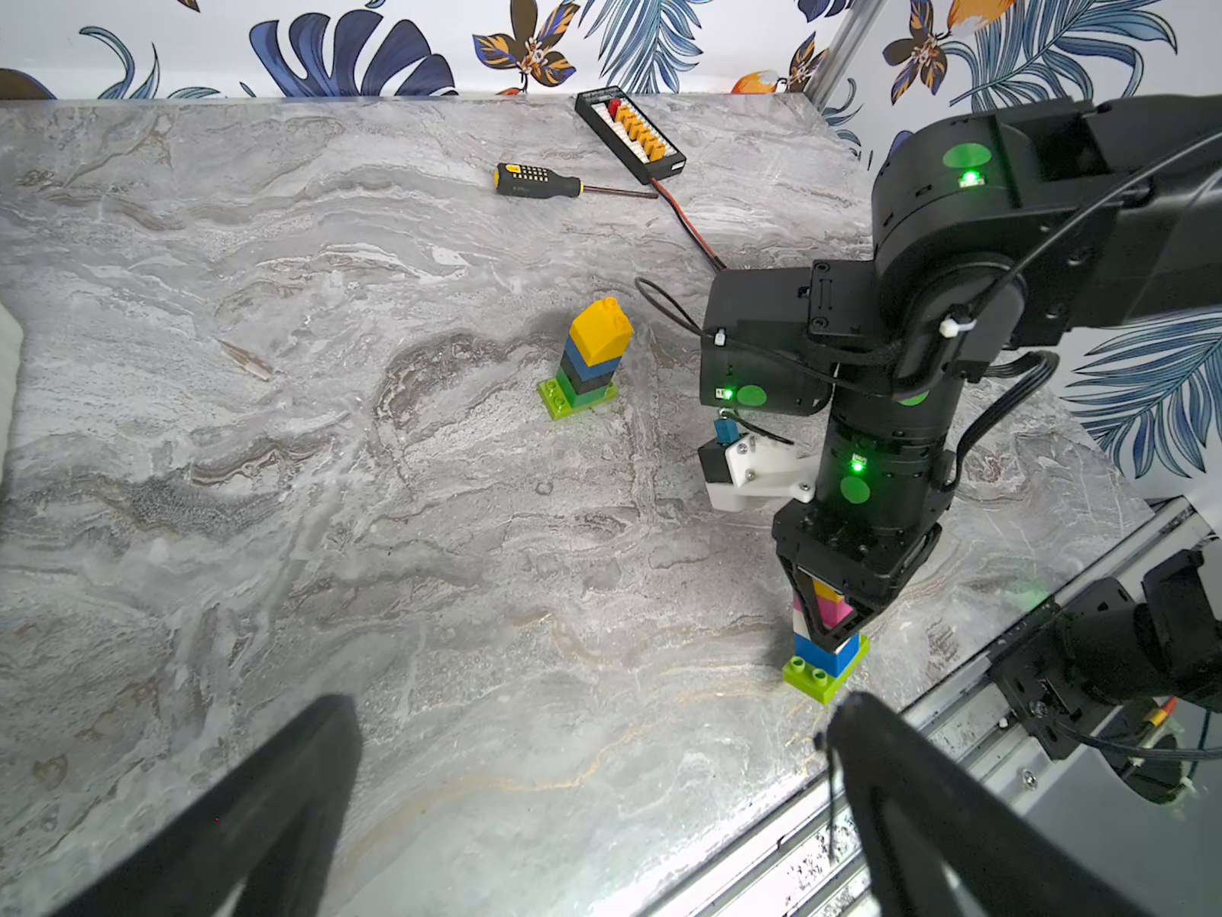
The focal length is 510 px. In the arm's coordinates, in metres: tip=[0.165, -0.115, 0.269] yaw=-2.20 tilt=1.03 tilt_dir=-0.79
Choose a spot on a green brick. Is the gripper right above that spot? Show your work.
Green brick: at (551, 393)
Where the gripper would land: (490, 750)
Gap right in the image ≈ 0.023 m
Gap up in the image ≈ 0.243 m
Image right, in the arm's axes = (cos(yaw), sin(yaw)) = (cos(-2.20), sin(-2.20)) = (-0.589, -0.808)
Image up, in the arm's axes = (-sin(yaw), cos(yaw)) = (0.808, -0.589)
Move = gap right × image right + gap up × image up = 0.023 × (-0.589, -0.808) + 0.243 × (0.808, -0.589) = (0.183, -0.162) m
Goal = tip + move = (0.165, -0.115) + (0.183, -0.162) = (0.348, -0.277) m
Distance to move = √(0.183² + (-0.162)²) = 0.244 m
Lined up (within 0.02 m)? 0.244 ≥ 0.02, so no
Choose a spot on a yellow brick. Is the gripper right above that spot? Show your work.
Yellow brick: at (602, 326)
Where the gripper would land: (490, 750)
Gap right in the image ≈ 0.046 m
Gap up in the image ≈ 0.248 m
Image right, in the arm's axes = (cos(yaw), sin(yaw)) = (cos(-2.20), sin(-2.20)) = (-0.589, -0.808)
Image up, in the arm's axes = (-sin(yaw), cos(yaw)) = (0.808, -0.589)
Move = gap right × image right + gap up × image up = 0.046 × (-0.589, -0.808) + 0.248 × (0.808, -0.589) = (0.173, -0.183) m
Goal = tip + move = (0.165, -0.115) + (0.173, -0.183) = (0.338, -0.298) m
Distance to move = √(0.173² + (-0.183)²) = 0.252 m
Lined up (within 0.02 m)? 0.252 ≥ 0.02, so no
